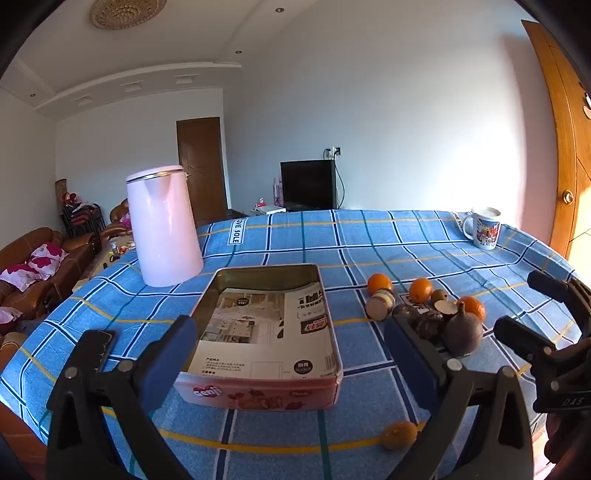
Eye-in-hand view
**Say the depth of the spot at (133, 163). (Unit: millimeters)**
3141 mm

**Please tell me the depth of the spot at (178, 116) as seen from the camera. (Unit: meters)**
3.349 m

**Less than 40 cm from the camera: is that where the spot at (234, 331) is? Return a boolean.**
true

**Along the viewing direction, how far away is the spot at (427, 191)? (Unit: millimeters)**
1206 mm

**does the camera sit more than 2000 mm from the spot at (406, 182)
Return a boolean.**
false

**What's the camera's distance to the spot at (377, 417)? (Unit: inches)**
5.6 in

